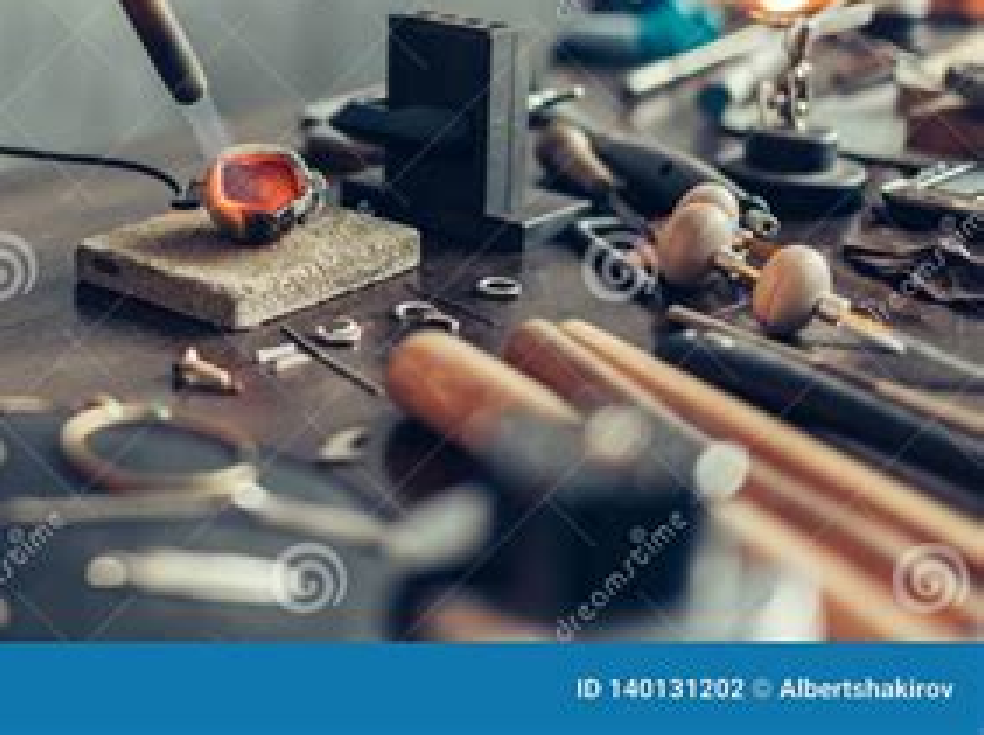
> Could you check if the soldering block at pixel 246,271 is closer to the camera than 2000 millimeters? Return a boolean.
true
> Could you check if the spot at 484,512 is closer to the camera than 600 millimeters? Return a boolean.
false
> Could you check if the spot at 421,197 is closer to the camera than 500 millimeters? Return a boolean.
false
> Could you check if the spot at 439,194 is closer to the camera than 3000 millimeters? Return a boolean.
true
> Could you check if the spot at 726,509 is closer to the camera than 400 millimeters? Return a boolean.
false
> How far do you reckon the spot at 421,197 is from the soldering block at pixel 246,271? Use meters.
0.128 meters
